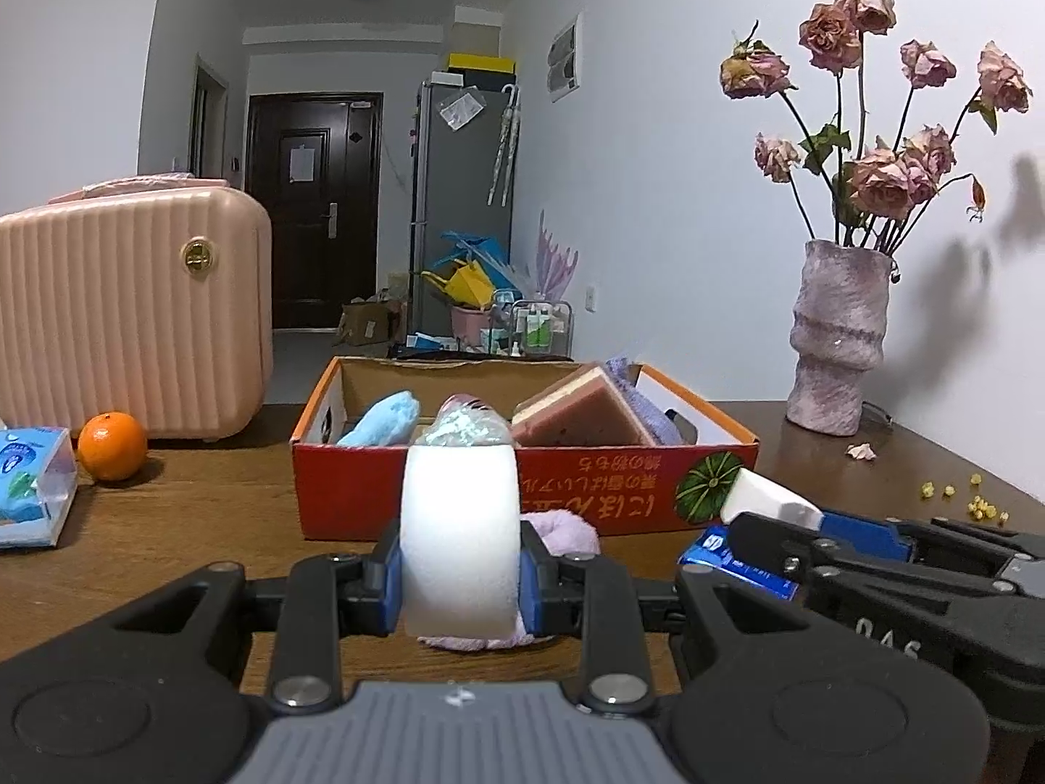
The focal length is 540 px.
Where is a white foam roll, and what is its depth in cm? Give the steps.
Location: (459, 495)
Edge pixels: (460, 447), (460, 637)
Apparent size = 637 - 447 = 190 px
Physical size ~ 5.0 cm
Depth = focal length * physical size / apparent size = 540 * 5.0 / 190 = 14.2 cm
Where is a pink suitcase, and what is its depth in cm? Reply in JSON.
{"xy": [129, 295], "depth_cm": 40.2}
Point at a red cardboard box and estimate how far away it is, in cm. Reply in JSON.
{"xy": [676, 485], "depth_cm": 35.2}
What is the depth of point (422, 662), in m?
0.244
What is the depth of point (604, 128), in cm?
171.7
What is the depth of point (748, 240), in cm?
102.9
